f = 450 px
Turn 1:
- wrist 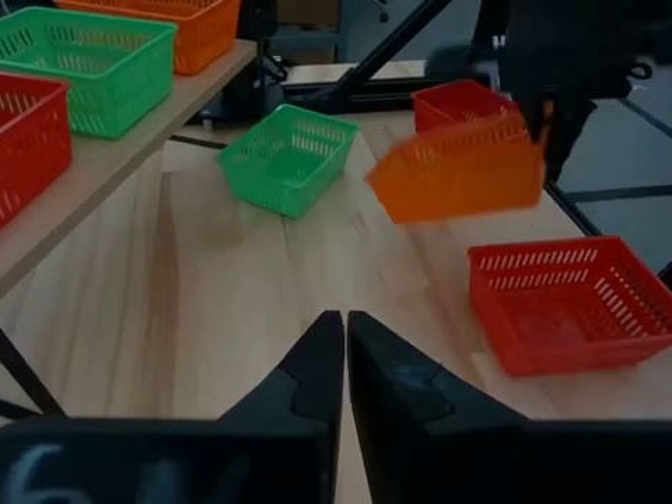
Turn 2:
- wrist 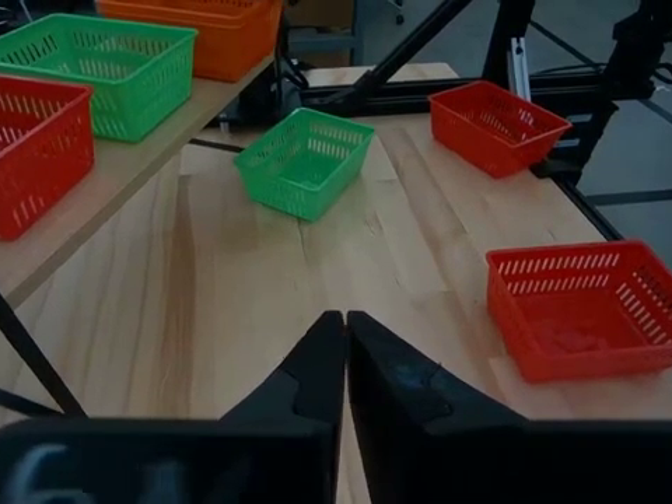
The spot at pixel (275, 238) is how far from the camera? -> ~19.6 inches
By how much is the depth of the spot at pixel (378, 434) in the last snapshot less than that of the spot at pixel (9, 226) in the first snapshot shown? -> 7.5 inches
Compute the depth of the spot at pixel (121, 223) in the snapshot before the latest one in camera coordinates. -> ~19.5 inches
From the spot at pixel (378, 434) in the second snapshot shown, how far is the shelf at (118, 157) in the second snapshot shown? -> ~13.0 inches
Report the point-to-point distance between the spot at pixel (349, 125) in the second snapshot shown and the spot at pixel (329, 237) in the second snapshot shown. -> ~6.4 inches
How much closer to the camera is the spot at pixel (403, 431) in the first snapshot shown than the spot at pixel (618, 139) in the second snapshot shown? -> 95.0 inches
